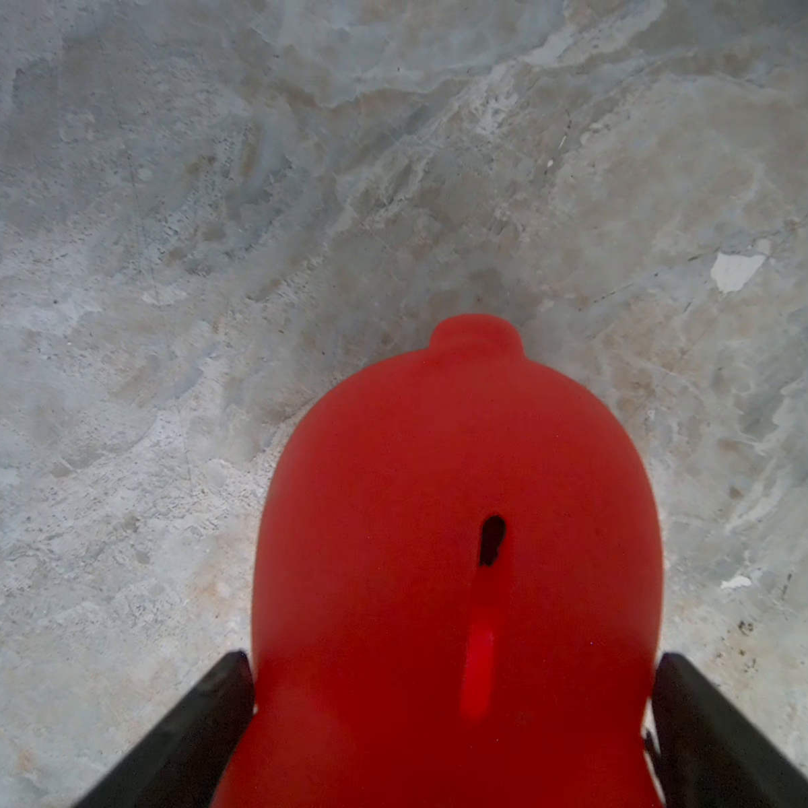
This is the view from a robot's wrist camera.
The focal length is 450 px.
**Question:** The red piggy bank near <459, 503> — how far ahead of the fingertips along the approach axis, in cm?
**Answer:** 1.0 cm

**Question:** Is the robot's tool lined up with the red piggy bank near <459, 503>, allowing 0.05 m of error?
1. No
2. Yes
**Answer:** 2

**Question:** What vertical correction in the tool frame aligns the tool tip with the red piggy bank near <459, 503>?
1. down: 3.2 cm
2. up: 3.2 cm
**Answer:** 2

